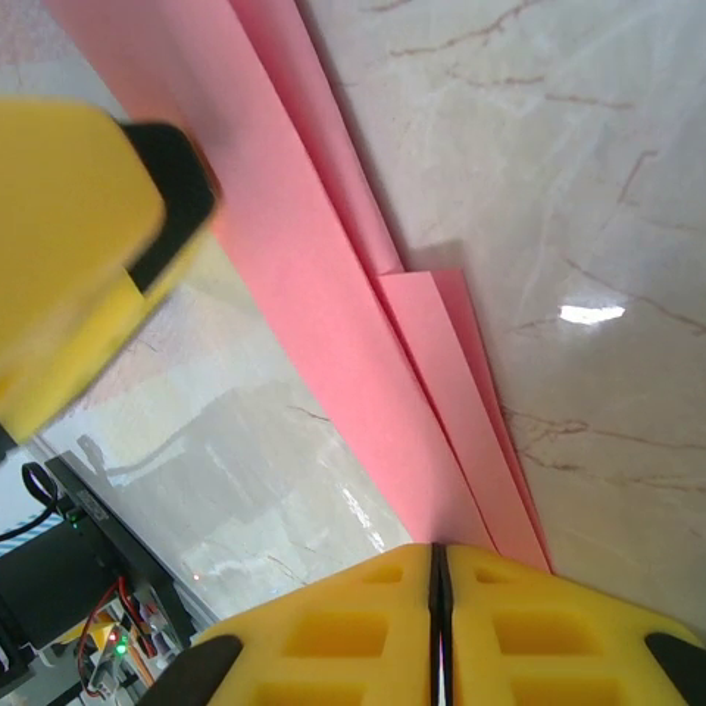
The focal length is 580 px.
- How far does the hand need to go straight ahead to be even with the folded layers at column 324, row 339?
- Roughly 1.3 centimetres.
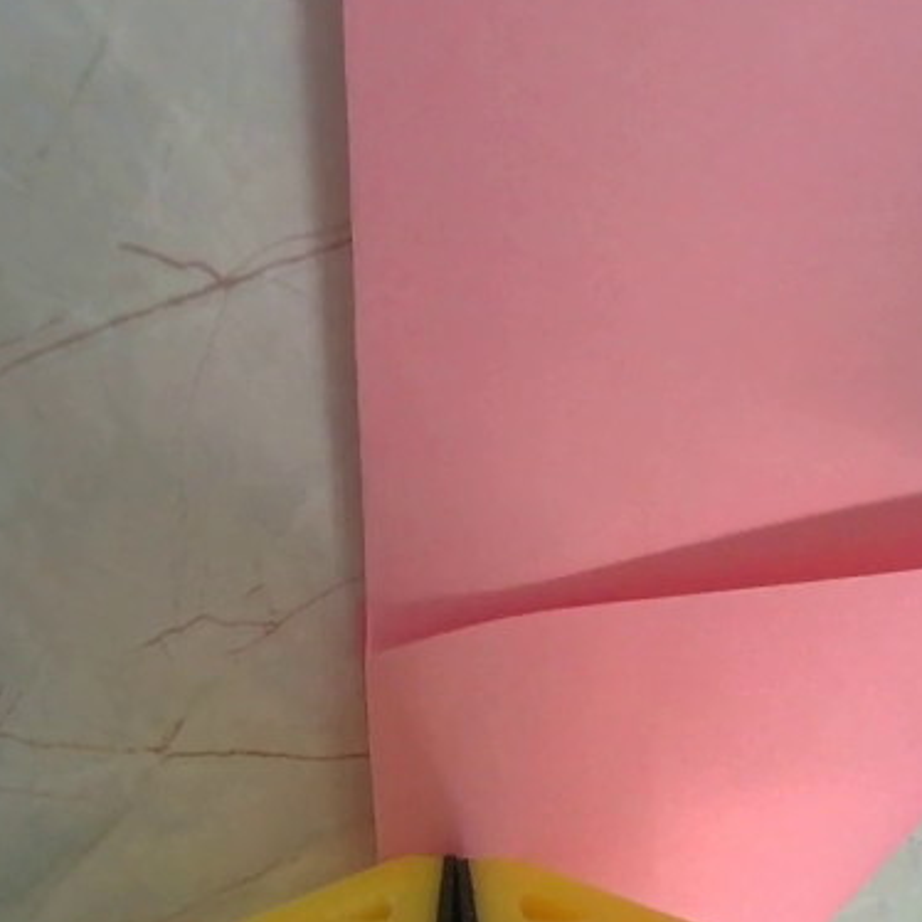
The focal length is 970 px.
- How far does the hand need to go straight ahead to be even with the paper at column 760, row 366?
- Roughly 2.0 centimetres.
